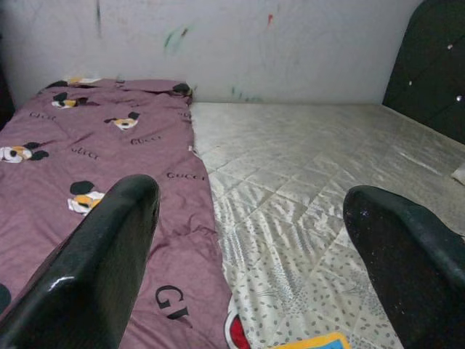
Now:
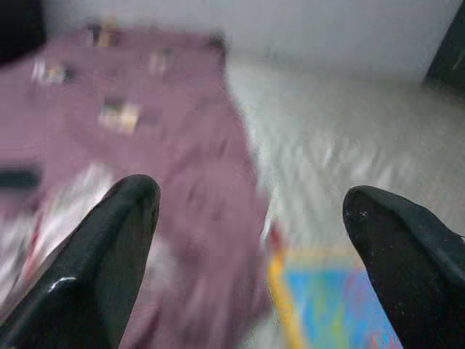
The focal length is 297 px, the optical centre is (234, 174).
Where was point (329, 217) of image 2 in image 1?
[291, 286]
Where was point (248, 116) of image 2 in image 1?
[215, 172]
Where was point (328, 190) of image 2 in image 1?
[290, 253]
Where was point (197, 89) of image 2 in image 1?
[163, 149]
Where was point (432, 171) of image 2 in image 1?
hidden
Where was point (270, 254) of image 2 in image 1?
out of view
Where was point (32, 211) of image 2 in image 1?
out of view
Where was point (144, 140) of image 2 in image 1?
hidden
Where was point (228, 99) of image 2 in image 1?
[194, 156]
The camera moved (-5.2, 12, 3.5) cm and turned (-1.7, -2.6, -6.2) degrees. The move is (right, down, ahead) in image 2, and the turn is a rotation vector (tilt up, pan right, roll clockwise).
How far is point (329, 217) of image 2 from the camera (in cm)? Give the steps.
In image 1: (291, 286)
Lens distortion: small
With the camera's turn undone = (291, 286) rotated by (1.7, 2.6, 6.2) degrees = (292, 283)
Disparity in y = 283 - 217 = 66 px
Pixels from centre = 283 - 174 = 109 px
Depth = (focal length * move down - pixels from centre * move ahead) / disparity = (297 * 12 - 109 * 3.5) / 66 = (3564 - 381.5) / 66 = 3182.5 / 66 = 48.2 cm
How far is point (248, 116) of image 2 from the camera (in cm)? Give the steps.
In image 1: (215, 172)
Lens distortion: small
With the camera's turn undone = (215, 172) rotated by (1.7, 2.6, 6.2) degrees = (229, 162)
Disparity in y = 162 - 116 = 46 px
Pixels from centre = 162 - 174 = -12 px
Depth = (focal length * move down - pixels from centre * move ahead) / disparity = (297 * 12 - (-12) * 3.5) / 46 = (3564 - (-42)) / 46 = 3606 / 46 = 78.4 cm
